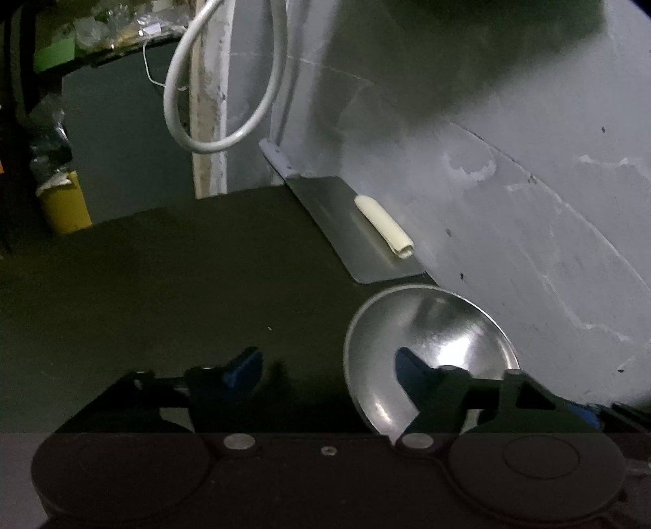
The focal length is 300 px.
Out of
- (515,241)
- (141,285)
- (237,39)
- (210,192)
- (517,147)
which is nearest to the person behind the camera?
(517,147)

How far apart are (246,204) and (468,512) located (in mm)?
338

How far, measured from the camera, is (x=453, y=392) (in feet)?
0.265

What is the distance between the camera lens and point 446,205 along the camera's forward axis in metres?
0.258

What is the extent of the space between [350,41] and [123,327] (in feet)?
1.269

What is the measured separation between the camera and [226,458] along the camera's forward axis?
5.1 centimetres

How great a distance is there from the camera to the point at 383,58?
25.6 cm

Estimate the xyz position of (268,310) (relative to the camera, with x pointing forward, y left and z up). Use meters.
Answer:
(0.237, 0.048, -0.024)

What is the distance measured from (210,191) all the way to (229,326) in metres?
0.479

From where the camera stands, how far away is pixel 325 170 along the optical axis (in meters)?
0.418

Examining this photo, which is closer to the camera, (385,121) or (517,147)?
(517,147)

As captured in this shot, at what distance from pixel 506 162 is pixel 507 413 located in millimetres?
200

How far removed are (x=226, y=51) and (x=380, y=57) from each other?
0.304 meters

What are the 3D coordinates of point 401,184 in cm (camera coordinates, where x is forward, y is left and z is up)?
(29.9, -7.7, 9.9)

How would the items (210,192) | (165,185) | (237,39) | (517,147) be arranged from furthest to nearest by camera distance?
(165,185), (210,192), (237,39), (517,147)

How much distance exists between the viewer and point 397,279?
28.6 centimetres

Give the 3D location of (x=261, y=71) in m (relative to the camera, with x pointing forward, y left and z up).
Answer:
(0.434, 0.119, 0.368)

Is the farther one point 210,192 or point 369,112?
point 210,192

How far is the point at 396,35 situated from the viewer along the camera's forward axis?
0.749 feet

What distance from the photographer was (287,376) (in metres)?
0.202

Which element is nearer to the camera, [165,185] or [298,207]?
[298,207]

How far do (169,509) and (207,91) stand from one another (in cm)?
58.2

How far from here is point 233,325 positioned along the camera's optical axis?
0.222 meters
